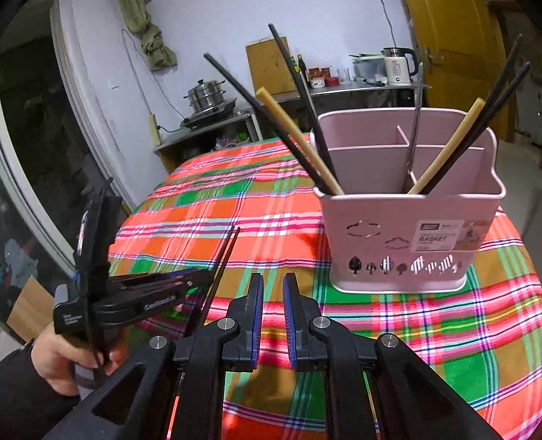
Distance between the chopsticks located at (226, 257) and the pink utensil basket located at (409, 231) please
Give it in centimetres. Format: JSON
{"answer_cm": 21.2}
What is the distance between the camera and the chopsticks located at (226, 257) (centimetres)? Format: JSON
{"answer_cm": 27.4}
What's the camera depth reading for the surface at (317, 41) (centimetres)? Format: JSON
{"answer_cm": 114.3}
The pink utensil basket located at (409, 231) — depth (centimetres)? Format: JSON
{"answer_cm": 12.9}
How long would a straight line from the surface at (268, 208) to the surface at (317, 41) be (centimetres)? Format: JSON
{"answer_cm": 151.3}
